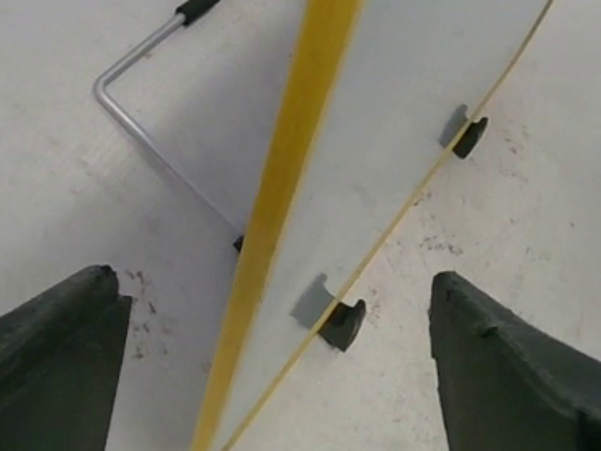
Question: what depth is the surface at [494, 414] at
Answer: 4 inches.

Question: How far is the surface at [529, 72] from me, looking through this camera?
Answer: 20 inches.

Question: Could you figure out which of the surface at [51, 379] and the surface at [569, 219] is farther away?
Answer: The surface at [569, 219].

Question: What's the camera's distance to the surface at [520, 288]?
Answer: 17 inches.

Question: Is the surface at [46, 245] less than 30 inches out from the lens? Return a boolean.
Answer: True

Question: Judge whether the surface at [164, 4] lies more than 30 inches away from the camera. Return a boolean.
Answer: False

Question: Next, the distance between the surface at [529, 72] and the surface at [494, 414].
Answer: 18 inches.

